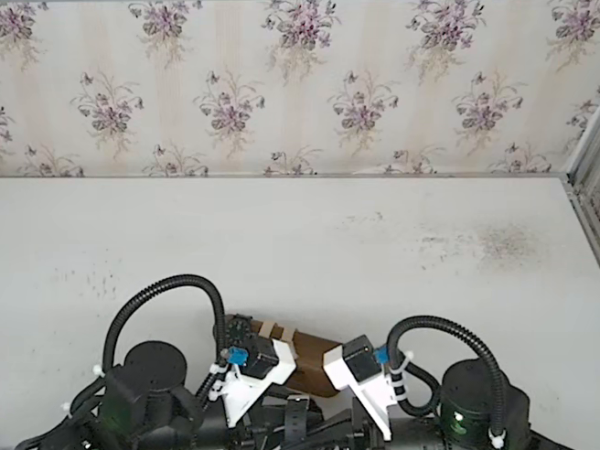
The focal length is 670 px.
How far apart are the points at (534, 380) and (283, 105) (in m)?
0.589
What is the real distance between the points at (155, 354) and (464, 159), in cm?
84.2
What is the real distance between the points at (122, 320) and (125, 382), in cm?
6.5
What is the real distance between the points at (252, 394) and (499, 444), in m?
0.218
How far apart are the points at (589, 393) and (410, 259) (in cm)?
32.7
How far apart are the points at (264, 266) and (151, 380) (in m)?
0.532
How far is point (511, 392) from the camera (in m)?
0.559
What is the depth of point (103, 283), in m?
1.068
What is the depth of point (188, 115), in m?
1.158
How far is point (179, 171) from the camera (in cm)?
123.4
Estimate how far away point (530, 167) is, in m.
1.258
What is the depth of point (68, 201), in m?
1.215
